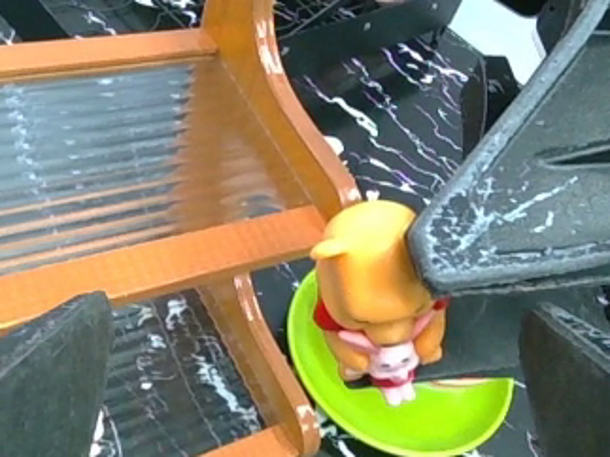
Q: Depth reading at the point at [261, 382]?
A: 413 mm
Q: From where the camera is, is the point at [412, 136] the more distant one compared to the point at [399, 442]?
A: yes
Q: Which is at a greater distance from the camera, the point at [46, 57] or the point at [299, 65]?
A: the point at [299, 65]
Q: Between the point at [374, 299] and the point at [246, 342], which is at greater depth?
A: the point at [246, 342]
